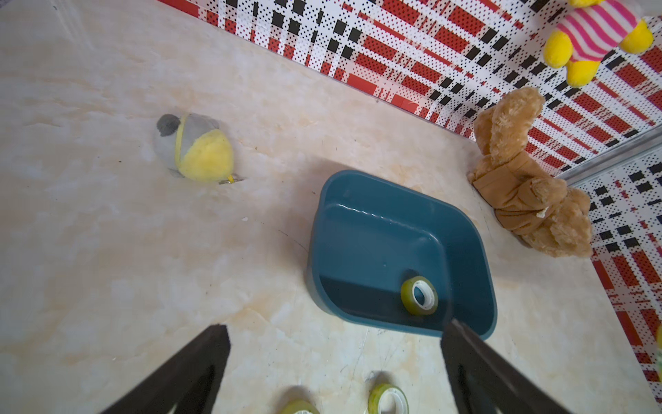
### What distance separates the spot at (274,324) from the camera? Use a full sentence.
Relative to the camera, the spot at (274,324) sits at a depth of 0.245 meters.

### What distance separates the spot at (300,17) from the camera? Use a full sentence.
Relative to the camera, the spot at (300,17) sits at a depth of 0.423 meters.

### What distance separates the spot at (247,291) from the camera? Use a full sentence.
Relative to the camera, the spot at (247,291) sits at a depth of 0.248 meters.

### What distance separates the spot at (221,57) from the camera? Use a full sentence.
Relative to the camera, the spot at (221,57) sits at a depth of 0.377 meters.

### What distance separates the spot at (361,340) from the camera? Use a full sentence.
Relative to the camera, the spot at (361,340) sits at a depth of 0.273 meters.

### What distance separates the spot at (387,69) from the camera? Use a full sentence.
Relative to the camera, the spot at (387,69) sits at a depth of 0.498 meters.

